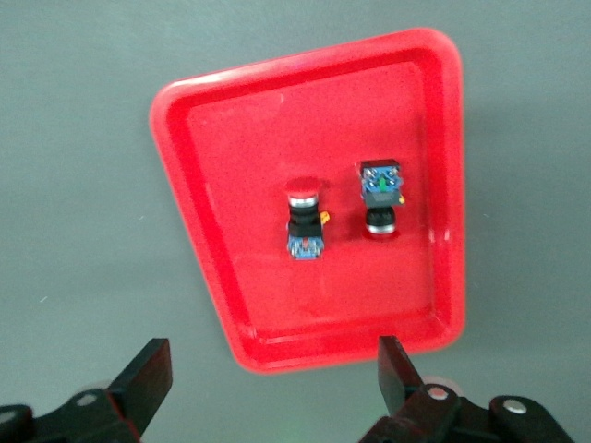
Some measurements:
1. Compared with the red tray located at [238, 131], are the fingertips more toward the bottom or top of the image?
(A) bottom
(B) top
(A)
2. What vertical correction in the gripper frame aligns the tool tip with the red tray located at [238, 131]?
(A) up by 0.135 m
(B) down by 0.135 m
(A)
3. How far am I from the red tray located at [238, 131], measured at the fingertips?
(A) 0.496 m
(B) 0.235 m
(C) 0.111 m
(B)
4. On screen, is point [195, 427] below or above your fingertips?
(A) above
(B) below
(B)
